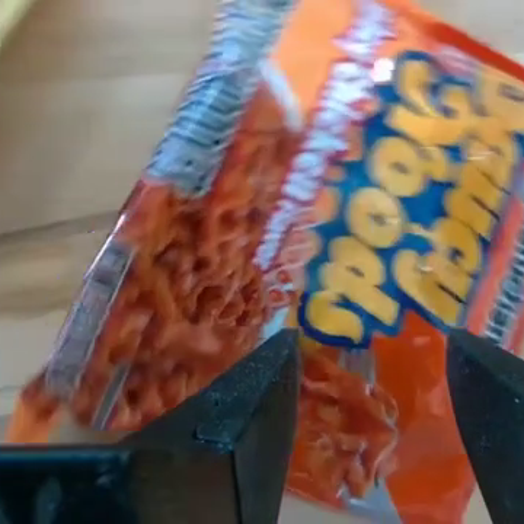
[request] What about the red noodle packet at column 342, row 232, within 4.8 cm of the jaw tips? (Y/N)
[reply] Y.
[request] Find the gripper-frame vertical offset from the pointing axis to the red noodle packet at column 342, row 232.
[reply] Up: 2.6 cm.
